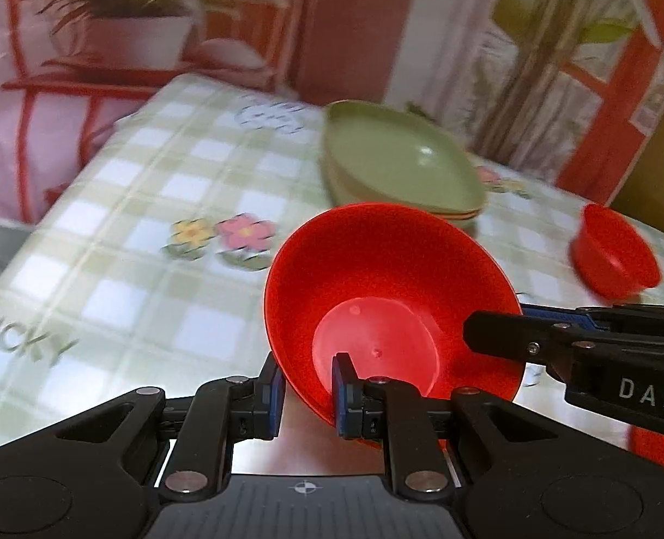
camera-to-point (550, 20) distance (mm) ... 350
estimated 3D distance, point (195, 31) to point (350, 82) (mm) ... 210
point (350, 82) depth (from camera) (mm) ... 477
sensor-to-point (303, 107) distance (mm) ... 459
closer to camera (point (195, 31) vs point (473, 371)) ... point (473, 371)
nearer item, point (328, 224) vs point (493, 193) ... point (328, 224)
3D distance between point (303, 107) and point (473, 371) (mm) ... 388
